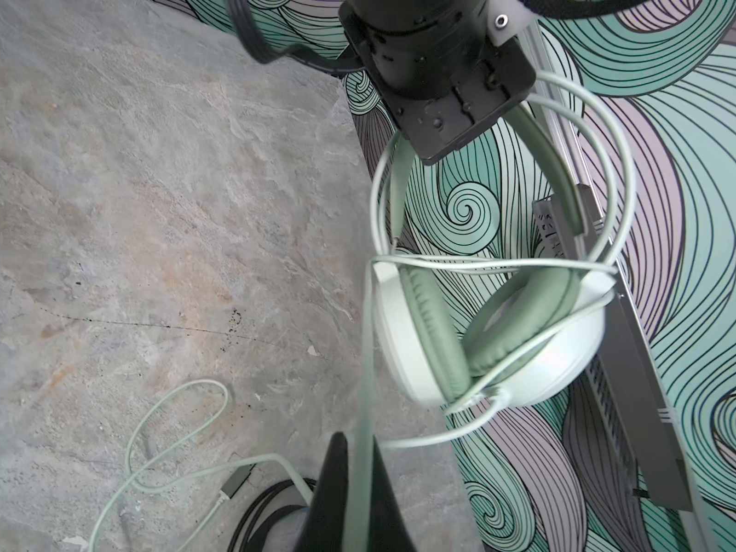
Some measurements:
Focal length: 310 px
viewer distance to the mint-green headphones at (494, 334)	0.216 m
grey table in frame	True
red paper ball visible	False
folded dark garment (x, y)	No folded dark garment visible
